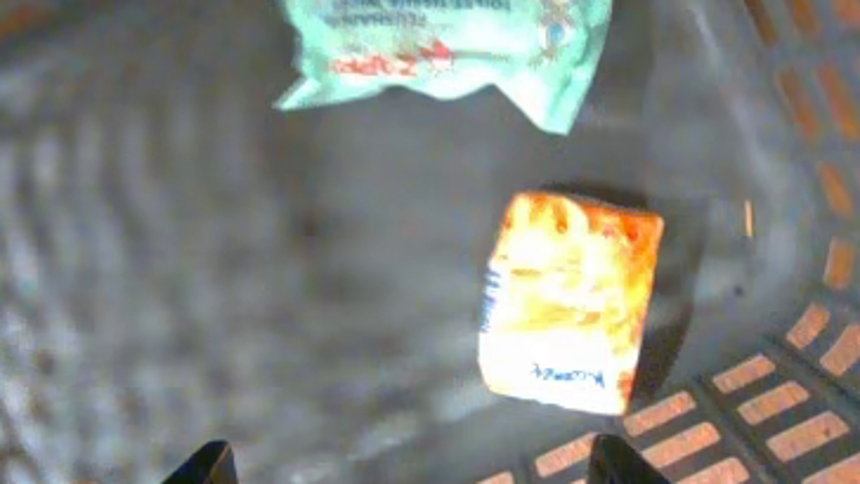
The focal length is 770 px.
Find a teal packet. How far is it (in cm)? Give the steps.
Pixel: (445, 5)
Endpoints: (283, 7), (607, 25)
Apparent size = √((607 - 283)² + (25 - 7)²) = 324 px
Physical size ≈ 11.4 cm
Depth = focal length × physical size / apparent size = 770 × 11.4 / 324 = 27.1 cm
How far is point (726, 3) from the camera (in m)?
0.27
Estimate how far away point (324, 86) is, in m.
0.28
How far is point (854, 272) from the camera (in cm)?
26.1
